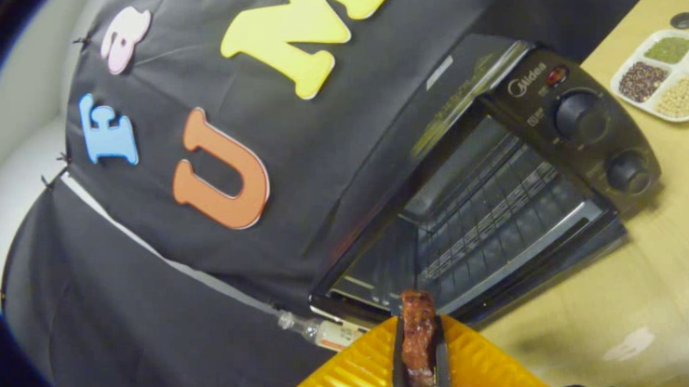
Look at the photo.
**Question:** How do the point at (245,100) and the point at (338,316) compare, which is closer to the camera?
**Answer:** the point at (338,316)

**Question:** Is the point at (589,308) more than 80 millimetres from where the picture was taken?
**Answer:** yep

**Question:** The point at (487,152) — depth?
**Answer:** 388 millimetres

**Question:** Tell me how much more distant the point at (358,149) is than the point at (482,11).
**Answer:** 214 millimetres

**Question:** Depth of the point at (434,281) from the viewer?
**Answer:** 357 millimetres

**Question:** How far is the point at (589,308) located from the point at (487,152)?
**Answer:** 284 millimetres

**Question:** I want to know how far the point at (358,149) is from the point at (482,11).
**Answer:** 411 millimetres

